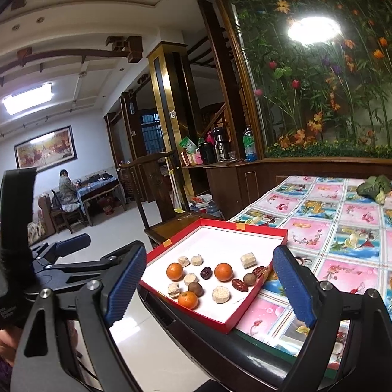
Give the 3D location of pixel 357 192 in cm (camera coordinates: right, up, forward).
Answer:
(56.0, 1.5, 46.6)

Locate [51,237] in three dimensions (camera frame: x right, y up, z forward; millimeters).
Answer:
(-3151, -873, 3038)

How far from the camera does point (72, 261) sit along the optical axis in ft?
6.602

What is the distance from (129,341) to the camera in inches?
33.47

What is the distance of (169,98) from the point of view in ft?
7.038

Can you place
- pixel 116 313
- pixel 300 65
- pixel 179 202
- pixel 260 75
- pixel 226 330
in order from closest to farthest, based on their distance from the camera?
pixel 116 313, pixel 226 330, pixel 300 65, pixel 260 75, pixel 179 202

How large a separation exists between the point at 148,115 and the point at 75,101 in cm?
236.4

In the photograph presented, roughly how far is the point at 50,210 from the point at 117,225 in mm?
1909

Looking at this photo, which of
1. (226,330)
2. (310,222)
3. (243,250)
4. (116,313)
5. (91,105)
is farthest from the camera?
(91,105)

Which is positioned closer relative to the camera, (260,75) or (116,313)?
(116,313)

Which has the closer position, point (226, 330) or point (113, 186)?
point (226, 330)

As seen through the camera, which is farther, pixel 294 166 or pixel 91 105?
pixel 91 105

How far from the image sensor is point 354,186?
0.523 meters

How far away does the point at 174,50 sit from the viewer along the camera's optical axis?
199.0cm

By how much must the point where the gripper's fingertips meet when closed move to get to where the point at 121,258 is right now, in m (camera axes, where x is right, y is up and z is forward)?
(-0.071, -0.011, 0.007)

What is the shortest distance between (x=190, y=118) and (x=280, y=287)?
2372 mm

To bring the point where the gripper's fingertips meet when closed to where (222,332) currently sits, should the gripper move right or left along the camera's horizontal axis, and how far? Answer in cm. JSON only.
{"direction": "right", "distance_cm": 2.4}

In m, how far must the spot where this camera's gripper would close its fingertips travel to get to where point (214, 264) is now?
0.257

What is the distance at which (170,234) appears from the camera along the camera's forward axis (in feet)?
3.840

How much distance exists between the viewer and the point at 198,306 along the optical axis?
26.3 centimetres

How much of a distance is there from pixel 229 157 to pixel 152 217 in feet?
5.442

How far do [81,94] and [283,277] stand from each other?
4.759 meters

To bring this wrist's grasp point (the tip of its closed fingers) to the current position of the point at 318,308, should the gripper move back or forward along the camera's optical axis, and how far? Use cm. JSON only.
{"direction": "back", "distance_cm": 7.3}

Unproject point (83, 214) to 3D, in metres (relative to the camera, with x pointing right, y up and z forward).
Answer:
(-2.357, -0.379, 3.350)

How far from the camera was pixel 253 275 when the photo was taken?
0.912ft

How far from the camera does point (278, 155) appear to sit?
1.529 metres

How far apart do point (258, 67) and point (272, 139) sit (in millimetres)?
725
